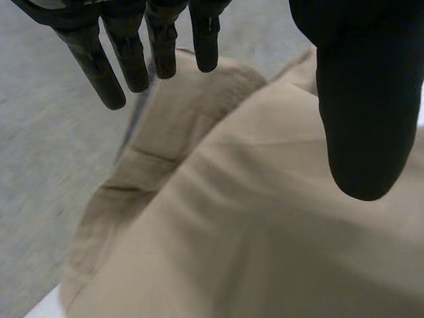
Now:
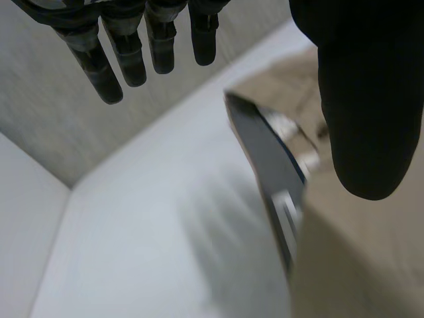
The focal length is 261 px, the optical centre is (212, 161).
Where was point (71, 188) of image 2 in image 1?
out of view
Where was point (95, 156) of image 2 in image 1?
out of view
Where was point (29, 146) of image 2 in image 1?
out of view
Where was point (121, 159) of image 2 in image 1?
out of view
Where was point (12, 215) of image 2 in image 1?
out of view
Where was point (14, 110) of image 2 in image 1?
out of view
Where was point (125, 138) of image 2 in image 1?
[22, 306]
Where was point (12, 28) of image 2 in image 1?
out of view
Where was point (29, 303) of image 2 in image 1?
out of view
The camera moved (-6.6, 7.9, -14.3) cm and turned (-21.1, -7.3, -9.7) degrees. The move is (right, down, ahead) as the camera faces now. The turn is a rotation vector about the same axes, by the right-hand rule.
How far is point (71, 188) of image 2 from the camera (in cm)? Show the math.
In image 1: out of view, so can't triangulate
Depth ≈ 69.3 cm
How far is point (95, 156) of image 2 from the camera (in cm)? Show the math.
In image 1: out of view, so can't triangulate
Depth ≈ 70.0 cm
